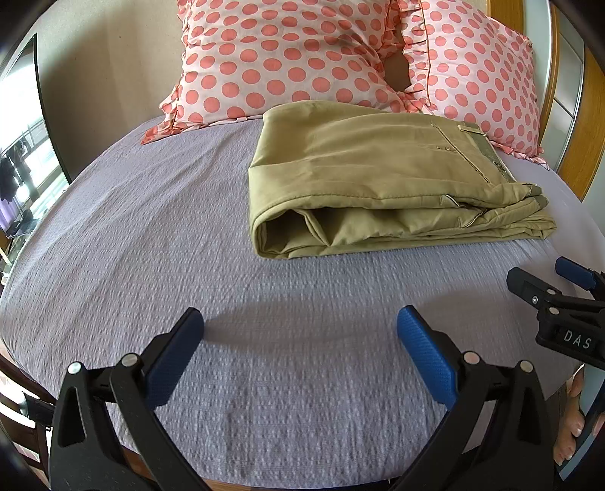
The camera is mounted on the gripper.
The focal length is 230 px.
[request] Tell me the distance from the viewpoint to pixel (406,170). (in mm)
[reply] It's about 163 mm away.
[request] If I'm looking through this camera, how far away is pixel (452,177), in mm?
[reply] I'd estimate 169 mm.
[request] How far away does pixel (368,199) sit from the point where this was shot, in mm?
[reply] Estimated at 119 mm.
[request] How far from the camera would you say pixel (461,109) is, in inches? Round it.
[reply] About 12 in.
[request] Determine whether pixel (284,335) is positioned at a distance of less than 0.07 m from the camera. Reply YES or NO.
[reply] NO.
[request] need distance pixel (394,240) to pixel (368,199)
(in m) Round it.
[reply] My estimate is 0.04 m.
